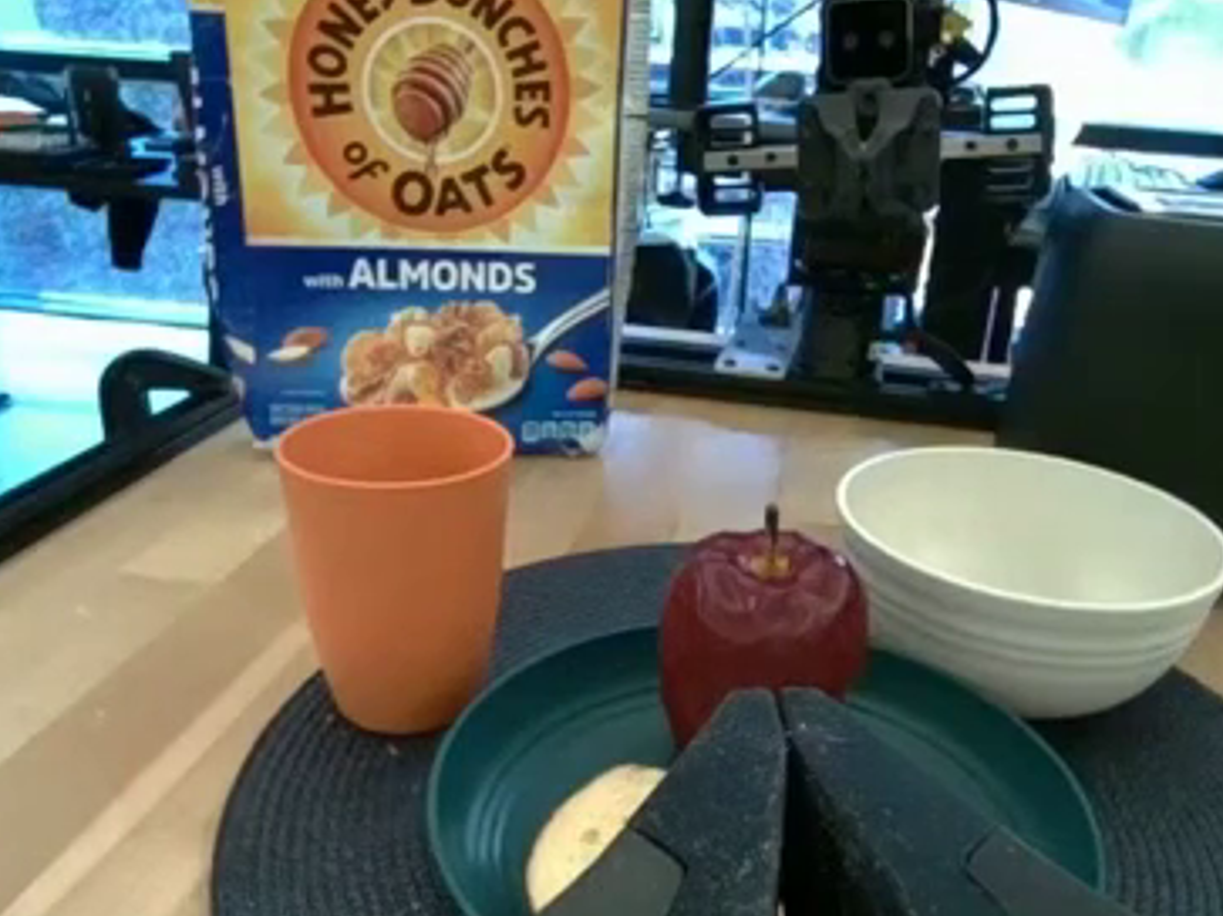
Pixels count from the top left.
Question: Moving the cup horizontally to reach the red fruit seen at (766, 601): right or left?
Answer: right

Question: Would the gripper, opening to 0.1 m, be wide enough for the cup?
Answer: Yep.

